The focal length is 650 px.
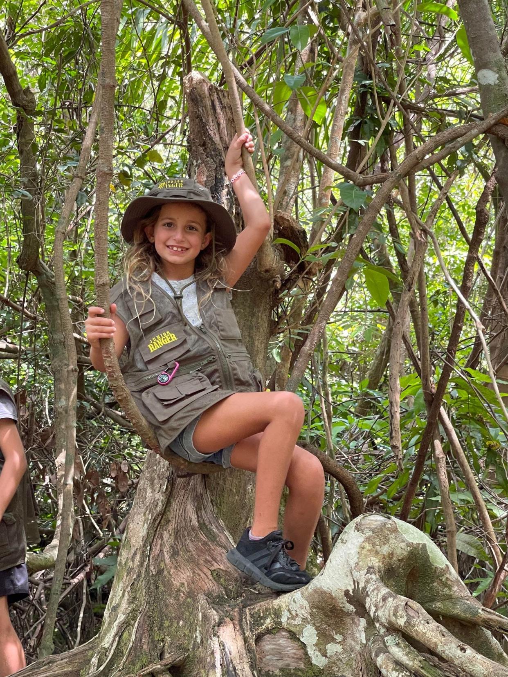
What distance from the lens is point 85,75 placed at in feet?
11.8

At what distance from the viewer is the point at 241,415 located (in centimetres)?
200

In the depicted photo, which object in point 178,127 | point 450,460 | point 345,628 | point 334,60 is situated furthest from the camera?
point 178,127

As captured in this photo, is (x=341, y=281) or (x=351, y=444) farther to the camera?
(x=351, y=444)

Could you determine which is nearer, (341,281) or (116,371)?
(116,371)

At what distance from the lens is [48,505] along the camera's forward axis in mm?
4344

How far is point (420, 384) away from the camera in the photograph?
3.12m

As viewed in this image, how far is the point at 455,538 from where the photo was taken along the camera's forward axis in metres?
2.81

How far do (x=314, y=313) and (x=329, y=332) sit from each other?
3.31 m

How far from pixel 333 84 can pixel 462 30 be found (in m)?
0.64

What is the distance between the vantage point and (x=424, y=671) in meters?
1.34

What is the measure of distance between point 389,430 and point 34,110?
2.76 m

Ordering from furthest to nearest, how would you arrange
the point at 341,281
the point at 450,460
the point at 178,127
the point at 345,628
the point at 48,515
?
the point at 178,127
the point at 48,515
the point at 450,460
the point at 341,281
the point at 345,628

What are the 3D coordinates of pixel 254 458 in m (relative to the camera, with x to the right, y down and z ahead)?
(0.00, 0.39, 2.11)

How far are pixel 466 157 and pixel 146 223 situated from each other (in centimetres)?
148

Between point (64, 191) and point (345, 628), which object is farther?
point (64, 191)

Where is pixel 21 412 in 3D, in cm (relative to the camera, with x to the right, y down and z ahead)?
(-136, 43, 382)

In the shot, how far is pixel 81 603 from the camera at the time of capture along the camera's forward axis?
3.52m

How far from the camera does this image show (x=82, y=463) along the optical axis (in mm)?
3756

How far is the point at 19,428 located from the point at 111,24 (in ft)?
9.77

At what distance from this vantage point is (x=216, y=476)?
241 centimetres

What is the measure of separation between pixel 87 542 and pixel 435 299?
316cm

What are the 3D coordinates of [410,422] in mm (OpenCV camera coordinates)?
(943, 507, 3936)
